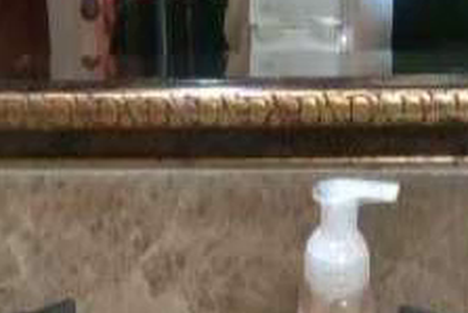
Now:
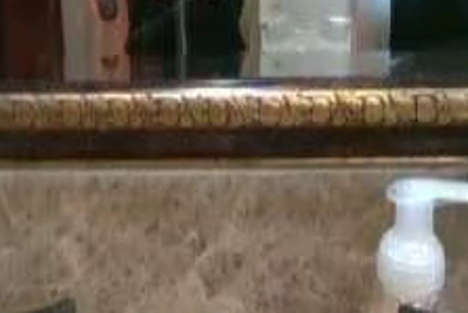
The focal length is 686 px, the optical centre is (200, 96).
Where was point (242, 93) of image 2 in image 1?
[182, 94]
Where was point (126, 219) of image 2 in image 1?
[71, 218]
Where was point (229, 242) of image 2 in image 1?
[172, 241]
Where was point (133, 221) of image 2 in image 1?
[78, 220]
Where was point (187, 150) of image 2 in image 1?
[130, 149]
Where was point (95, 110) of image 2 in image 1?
[38, 110]
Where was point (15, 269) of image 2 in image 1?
out of view
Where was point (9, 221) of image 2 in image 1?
out of view
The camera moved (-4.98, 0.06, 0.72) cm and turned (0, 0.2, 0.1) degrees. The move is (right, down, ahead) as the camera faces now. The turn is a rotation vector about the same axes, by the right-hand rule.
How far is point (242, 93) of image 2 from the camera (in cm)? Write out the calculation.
Same point in image 1: (182, 94)
Lens distortion: small
With the camera's turn undone = (182, 94) rotated by (0, -0.2, -0.1) degrees = (180, 94)
Parallax in x = 180 - 242 = -62 px
Pixels from centre = 180 - 200 = -20 px
Depth = (focal length * move right - pixels from centre * move ahead) / parallax = (686 * (-4.98) - (-20) * 0.72) / (-62) = (-3416.28 - (-14.4)) / (-62) = -3401.88 / (-62) = 54.9 cm
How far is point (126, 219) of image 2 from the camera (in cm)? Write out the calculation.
Same point in image 1: (71, 218)
Lens distortion: small, but non-square pixels can throw off triangulation
Estimated depth ~ 58.7 cm
